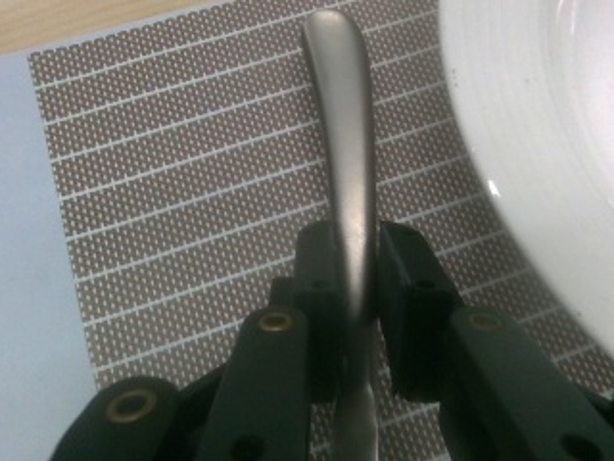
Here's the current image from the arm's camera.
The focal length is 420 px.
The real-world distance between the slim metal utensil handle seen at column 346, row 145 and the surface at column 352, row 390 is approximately 5.6 centimetres.
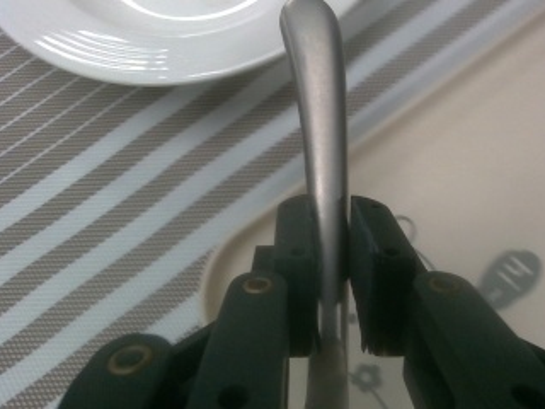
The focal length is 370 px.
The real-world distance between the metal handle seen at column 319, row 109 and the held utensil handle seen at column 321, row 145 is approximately 0.9 centimetres.
